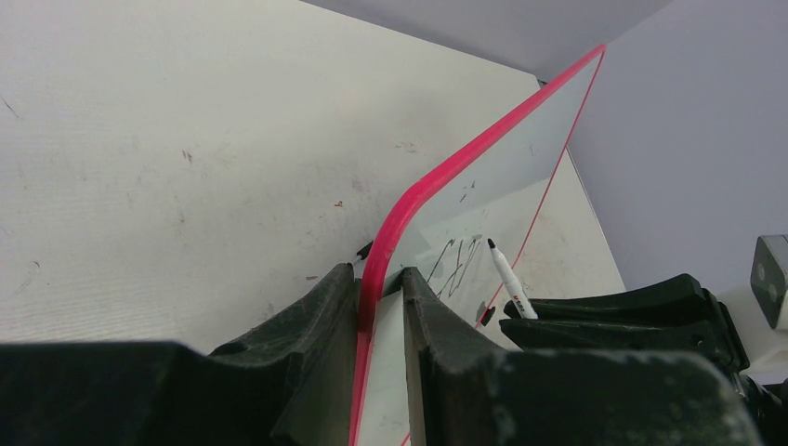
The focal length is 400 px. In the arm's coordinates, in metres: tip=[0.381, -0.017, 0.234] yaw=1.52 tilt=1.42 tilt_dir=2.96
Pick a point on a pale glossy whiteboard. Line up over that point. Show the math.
Pale glossy whiteboard: at (436, 220)
Spot straight below the gripper: (378, 273)
Gap right in the image ~ 0.013 m
Gap up in the image ~ 0.020 m
Image right, in the arm's axes = (cos(yaw), sin(yaw)) = (cos(1.52), sin(1.52)) = (0.051, 0.999)
Image up, in the arm's axes = (-sin(yaw), cos(yaw)) = (-0.999, 0.051)
Move = gap right * image right + gap up * image up = 0.013 * (0.051, 0.999) + 0.020 * (-0.999, 0.051) = (-0.019, 0.014) m
Goal = tip + move = (0.381, -0.017) + (-0.019, 0.014) = (0.362, -0.003) m
Length of the move = sqrt((-0.019)**2 + 0.014**2) = 0.024 m
Lined up already (within 0.02 m)? 0.024 >= 0.02, so no
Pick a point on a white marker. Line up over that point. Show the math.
White marker: at (520, 307)
Spot straight below the gripper: (378, 273)
Gap right in the image ~ 0.161 m
Gap up in the image ~ 0.029 m, after correcting for the viewing angle (in raw pixels, the point is below the landing spot)
Image right, in the arm's axes = (cos(yaw), sin(yaw)) = (cos(1.52), sin(1.52)) = (0.051, 0.999)
Image up, in the arm's axes = (-sin(yaw), cos(yaw)) = (-0.999, 0.051)
Move = gap right * image right + gap up * image up = 0.161 * (0.051, 0.999) + 0.029 * (-0.999, 0.051) = (-0.021, 0.162) m
Goal = tip + move = (0.381, -0.017) + (-0.021, 0.162) = (0.360, 0.145) m
Length of the move = sqrt((-0.021)**2 + 0.162**2) = 0.163 m
Lined up already (within 0.02 m)? 0.163 >= 0.02, so no
